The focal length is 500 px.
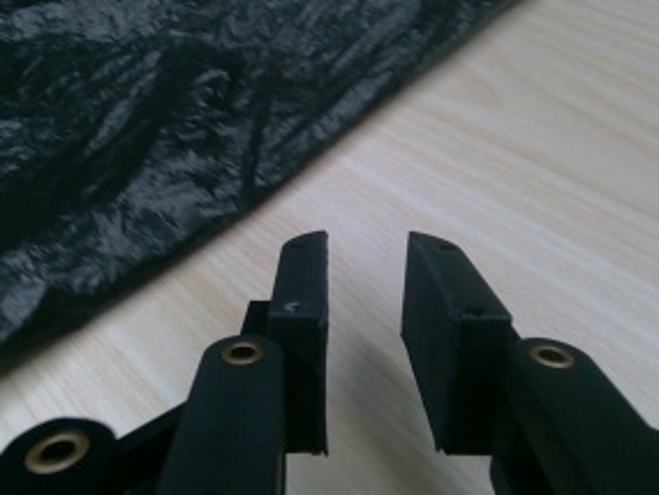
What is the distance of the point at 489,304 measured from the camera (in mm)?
71

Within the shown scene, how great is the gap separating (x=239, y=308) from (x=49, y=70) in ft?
0.398

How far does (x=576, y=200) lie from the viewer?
139 millimetres

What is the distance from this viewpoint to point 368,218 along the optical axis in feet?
0.459

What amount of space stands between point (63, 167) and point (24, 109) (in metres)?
0.034

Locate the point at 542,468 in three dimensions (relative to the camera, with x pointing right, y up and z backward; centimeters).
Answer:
(2.3, -2.4, -5.5)

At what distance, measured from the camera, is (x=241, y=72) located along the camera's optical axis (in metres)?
0.169

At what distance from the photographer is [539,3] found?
0.182 meters

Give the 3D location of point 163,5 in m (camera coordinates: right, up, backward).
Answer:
(-0.065, 0.095, -0.192)

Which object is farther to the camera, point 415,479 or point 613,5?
point 613,5

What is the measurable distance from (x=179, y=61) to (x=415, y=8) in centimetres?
8.7

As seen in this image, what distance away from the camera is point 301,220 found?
0.462 ft

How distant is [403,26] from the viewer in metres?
0.175

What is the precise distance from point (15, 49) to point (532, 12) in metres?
0.192

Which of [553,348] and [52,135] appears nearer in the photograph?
[553,348]

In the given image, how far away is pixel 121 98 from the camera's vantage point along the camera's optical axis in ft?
0.549

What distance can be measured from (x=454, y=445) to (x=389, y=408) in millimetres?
41

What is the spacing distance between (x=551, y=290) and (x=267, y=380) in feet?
0.294

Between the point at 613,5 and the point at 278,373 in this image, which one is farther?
the point at 613,5

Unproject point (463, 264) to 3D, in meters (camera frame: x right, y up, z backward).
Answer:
(0.022, -0.003, -0.082)

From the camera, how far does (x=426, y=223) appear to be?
0.453 feet

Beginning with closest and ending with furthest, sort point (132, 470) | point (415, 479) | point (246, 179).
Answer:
point (132, 470) < point (415, 479) < point (246, 179)

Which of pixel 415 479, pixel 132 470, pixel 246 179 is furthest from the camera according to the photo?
pixel 246 179
